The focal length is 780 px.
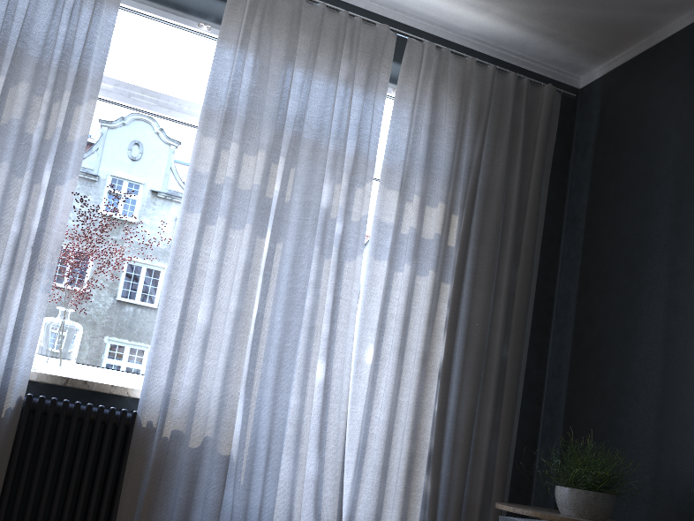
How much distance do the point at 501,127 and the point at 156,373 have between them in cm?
213

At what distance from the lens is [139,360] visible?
365cm

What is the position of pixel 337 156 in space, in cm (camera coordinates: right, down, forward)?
(-4, -48, 368)

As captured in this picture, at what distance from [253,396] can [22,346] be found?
943 millimetres

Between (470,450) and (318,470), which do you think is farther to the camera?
(470,450)

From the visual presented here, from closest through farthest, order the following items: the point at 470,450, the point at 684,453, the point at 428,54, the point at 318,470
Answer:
1. the point at 684,453
2. the point at 318,470
3. the point at 470,450
4. the point at 428,54

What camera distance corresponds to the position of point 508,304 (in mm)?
3877

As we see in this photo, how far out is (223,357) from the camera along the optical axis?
11.1 ft

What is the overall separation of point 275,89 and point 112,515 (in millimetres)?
2000

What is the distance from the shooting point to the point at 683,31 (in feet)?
12.4

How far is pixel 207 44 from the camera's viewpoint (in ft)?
13.2

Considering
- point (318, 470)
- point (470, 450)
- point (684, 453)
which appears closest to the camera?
point (684, 453)

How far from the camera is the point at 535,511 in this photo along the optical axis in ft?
9.57

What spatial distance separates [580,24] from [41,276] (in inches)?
112

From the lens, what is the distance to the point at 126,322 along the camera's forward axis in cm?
366

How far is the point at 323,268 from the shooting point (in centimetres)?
355

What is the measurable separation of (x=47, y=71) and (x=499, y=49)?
235 cm

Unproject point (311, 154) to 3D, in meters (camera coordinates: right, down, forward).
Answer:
(-0.17, -0.49, 3.69)

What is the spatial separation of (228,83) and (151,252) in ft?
2.84

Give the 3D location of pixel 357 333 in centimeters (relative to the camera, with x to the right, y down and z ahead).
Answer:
(5, 34, 363)

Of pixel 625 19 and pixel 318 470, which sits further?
pixel 625 19

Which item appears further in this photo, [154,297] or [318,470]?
[154,297]

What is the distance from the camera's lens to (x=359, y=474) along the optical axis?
11.4 feet
